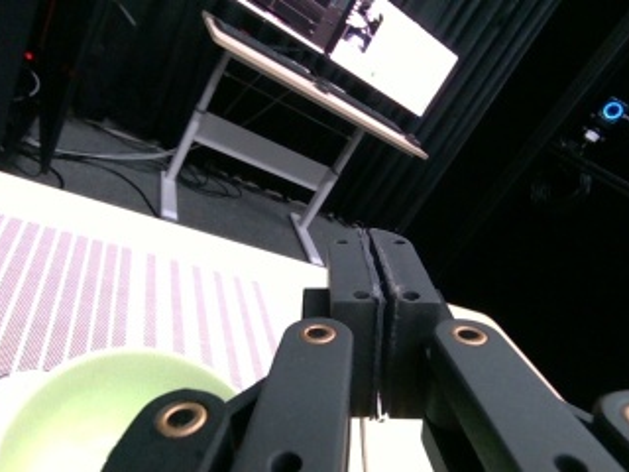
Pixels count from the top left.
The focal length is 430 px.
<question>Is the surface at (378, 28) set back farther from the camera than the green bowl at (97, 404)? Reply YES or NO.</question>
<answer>YES</answer>
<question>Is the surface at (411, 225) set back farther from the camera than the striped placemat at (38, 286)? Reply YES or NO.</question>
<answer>YES</answer>
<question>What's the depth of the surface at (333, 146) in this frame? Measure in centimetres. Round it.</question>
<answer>236</answer>
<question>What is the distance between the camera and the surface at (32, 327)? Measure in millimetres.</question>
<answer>291</answer>
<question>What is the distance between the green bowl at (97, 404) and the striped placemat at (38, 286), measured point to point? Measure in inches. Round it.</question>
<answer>6</answer>
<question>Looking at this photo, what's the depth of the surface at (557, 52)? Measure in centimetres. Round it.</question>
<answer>147</answer>
